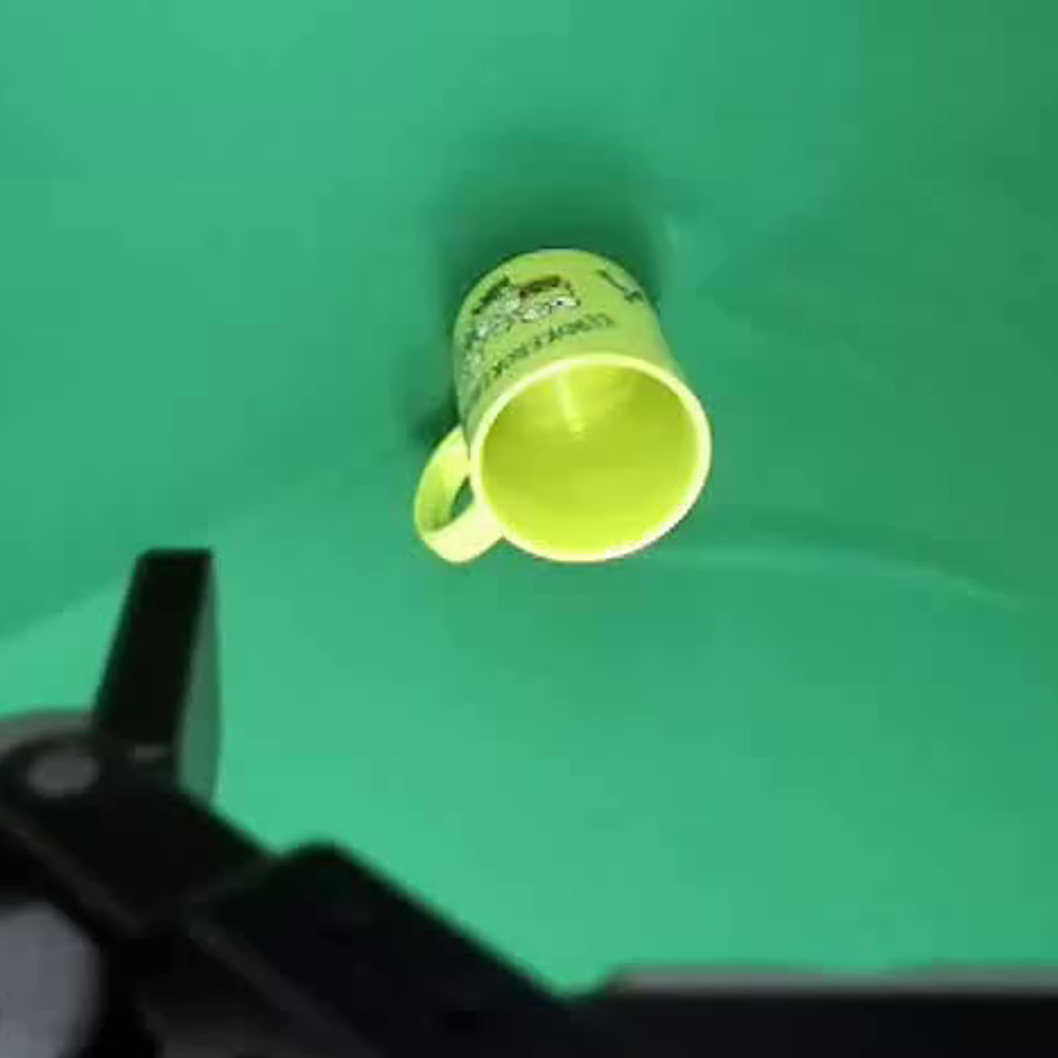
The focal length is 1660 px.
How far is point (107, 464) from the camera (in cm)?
69.5
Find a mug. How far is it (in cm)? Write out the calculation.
Pixel: (579, 444)
Opposite edges: (561, 249), (561, 561)
Size in pixels = 561 - 249 = 312 px
Actual size: about 12.0 cm
Depth = focal length * actual size / size in pixels = 1660 * 12.0 / 312 = 63.8 cm
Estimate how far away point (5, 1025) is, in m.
0.114
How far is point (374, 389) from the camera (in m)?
0.681
